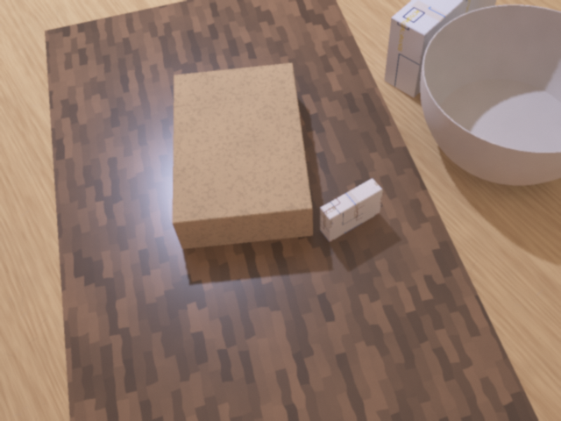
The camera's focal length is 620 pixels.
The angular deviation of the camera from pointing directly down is 33°.
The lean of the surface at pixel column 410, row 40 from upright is 0°.
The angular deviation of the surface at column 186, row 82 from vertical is 90°.
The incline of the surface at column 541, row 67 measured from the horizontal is 63°.
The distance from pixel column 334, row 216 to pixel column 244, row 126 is 5 inches.
